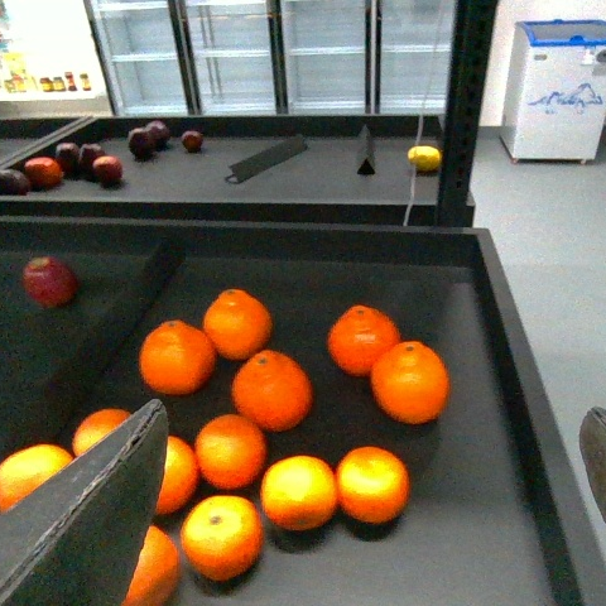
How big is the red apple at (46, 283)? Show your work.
True span ≈ 7.4 cm
Opposite edges: (33, 298), (65, 265)
Span in pixels = sqrt((65 - 33)^2 + (298 - 265)^2) = 46 px
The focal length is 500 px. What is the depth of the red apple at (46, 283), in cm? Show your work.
Depth = focal length * true span / span in pixels = 500 * 7.4 / 46 = 80.4 cm
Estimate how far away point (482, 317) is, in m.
0.800
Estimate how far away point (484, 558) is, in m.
0.473
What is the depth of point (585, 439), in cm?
9.9
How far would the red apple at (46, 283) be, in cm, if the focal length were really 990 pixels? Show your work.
Depth = focal length * true span / span in pixels = 990 * 7.4 / 46 = 159.3 cm
